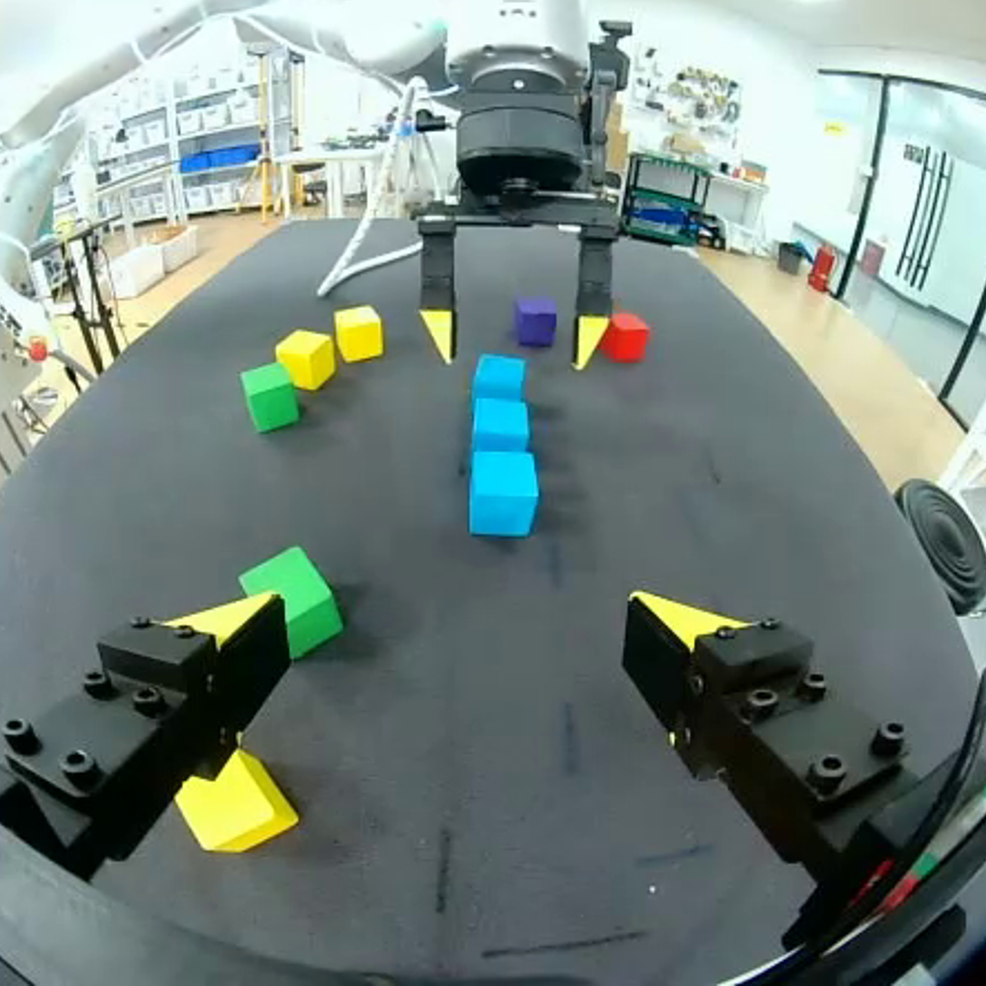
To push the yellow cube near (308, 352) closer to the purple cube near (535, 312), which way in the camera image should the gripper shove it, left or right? right
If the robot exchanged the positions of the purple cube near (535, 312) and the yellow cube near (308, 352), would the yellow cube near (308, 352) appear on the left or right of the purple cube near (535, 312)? right
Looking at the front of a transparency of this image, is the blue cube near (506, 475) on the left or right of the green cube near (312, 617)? right
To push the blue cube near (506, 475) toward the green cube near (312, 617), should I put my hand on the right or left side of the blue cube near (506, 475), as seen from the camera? right
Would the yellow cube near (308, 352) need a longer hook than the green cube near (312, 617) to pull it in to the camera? yes
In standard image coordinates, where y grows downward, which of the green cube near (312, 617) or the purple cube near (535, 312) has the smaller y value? the purple cube
